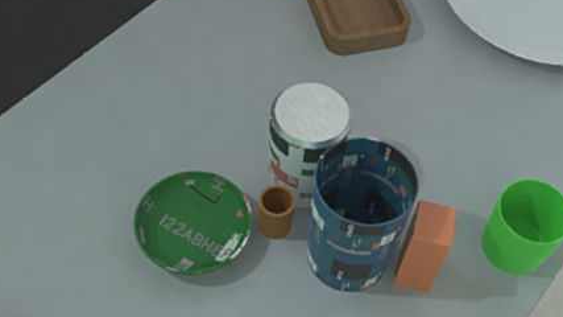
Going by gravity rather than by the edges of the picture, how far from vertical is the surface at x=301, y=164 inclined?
0 deg
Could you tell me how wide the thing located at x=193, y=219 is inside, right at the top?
104 mm
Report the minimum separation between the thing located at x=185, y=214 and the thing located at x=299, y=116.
33 mm
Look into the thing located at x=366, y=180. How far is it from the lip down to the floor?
128 mm
